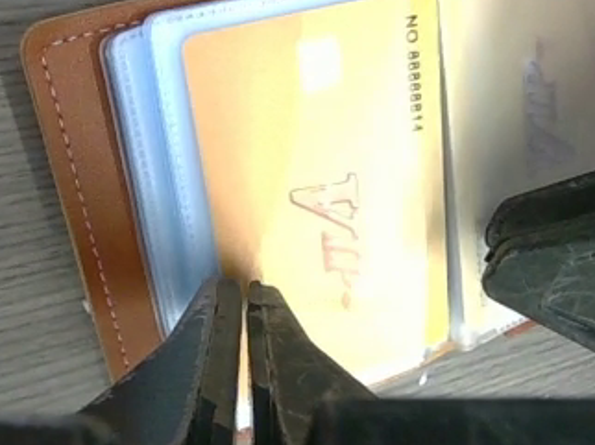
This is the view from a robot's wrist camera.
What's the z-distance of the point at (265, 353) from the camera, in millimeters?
103
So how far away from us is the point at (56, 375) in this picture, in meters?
0.15
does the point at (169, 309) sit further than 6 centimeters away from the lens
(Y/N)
Y.
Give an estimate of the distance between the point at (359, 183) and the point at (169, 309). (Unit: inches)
2
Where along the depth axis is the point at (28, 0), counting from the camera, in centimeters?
13
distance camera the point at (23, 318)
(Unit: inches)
6
